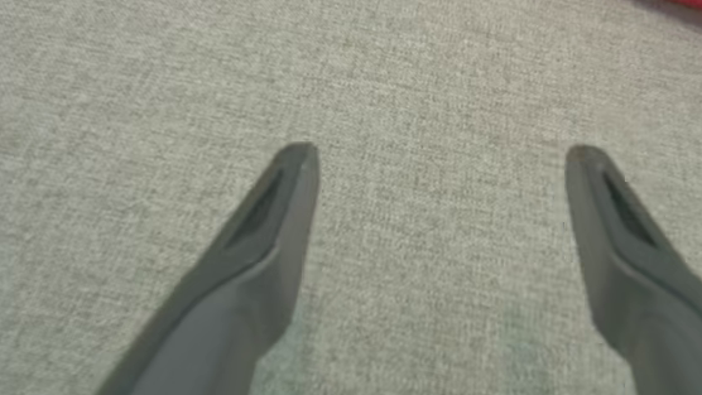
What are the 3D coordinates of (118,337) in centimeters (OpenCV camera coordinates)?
(-4.6, 2.7, 13.2)

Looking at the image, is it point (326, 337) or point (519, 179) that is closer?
point (326, 337)

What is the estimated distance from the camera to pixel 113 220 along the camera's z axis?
0.144m

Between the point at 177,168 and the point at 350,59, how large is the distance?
0.055 meters

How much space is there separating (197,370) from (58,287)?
75 millimetres

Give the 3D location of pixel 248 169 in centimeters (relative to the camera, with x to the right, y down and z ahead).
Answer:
(-2.4, -0.7, 15.2)

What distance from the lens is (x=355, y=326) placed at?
0.443ft

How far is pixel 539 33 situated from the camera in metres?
0.184

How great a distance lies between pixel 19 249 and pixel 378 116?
0.283 feet

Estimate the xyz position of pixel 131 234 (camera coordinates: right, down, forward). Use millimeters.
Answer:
(-47, 8, 142)

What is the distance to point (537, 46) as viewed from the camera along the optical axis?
18.1 cm

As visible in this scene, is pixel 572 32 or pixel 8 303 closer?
pixel 8 303

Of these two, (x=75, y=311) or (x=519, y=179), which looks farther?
(x=519, y=179)

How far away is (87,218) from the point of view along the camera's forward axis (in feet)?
0.470

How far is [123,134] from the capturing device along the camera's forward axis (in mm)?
155

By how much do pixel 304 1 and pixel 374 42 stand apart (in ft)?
0.083

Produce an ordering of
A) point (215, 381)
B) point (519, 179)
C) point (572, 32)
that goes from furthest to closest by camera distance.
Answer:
point (572, 32), point (519, 179), point (215, 381)

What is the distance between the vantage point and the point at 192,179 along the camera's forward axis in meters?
0.150

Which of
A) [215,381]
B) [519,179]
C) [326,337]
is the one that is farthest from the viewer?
[519,179]

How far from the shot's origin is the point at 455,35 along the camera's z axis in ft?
0.593

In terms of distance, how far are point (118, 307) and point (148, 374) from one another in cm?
6.8

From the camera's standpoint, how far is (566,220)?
150 mm
